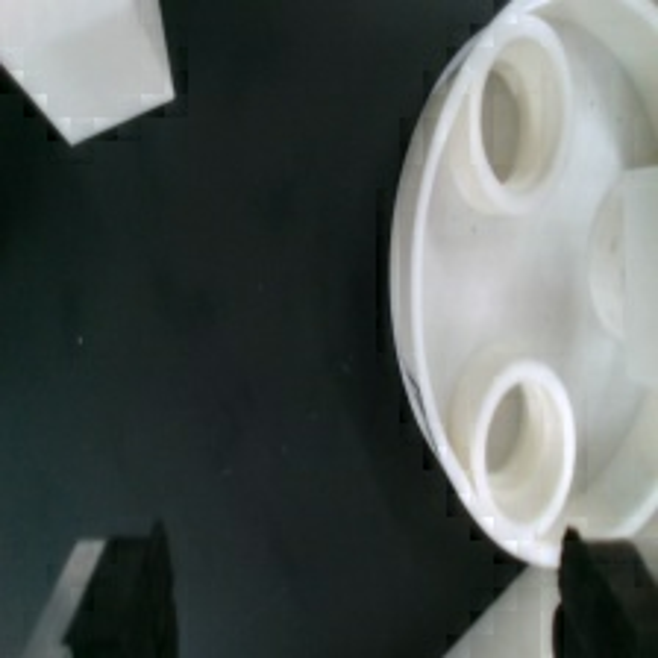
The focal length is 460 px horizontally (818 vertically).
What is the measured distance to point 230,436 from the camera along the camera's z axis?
0.165 metres

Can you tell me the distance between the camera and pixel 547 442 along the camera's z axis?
0.152 metres

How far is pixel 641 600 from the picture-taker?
70mm

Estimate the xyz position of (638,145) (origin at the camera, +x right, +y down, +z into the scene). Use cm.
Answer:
(10.7, -3.5, 16.3)

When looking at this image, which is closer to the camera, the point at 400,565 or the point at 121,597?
the point at 121,597

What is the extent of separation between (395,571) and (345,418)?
0.038 m

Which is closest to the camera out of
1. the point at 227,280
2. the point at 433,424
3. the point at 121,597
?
the point at 121,597

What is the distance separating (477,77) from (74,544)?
0.517 ft

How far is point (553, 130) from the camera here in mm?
143

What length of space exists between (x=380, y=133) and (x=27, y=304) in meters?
0.123

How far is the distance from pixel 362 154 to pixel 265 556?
0.088m

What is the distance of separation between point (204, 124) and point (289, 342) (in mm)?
51

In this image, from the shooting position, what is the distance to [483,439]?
0.142 meters

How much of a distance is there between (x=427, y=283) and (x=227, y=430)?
76 millimetres

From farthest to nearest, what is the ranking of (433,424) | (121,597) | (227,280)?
(227,280) → (433,424) → (121,597)

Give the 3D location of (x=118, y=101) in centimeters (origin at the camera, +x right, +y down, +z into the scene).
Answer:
(-6.8, -3.9, 14.7)

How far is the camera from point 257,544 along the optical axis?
6.61 inches

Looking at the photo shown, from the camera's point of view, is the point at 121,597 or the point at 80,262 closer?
the point at 121,597

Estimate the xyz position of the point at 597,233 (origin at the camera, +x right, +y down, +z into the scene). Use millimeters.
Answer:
(92, -18, 162)

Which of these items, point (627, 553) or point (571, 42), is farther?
point (571, 42)

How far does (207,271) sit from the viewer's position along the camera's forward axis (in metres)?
0.160

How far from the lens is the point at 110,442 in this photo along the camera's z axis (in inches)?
6.33

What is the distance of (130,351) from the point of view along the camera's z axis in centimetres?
16.0
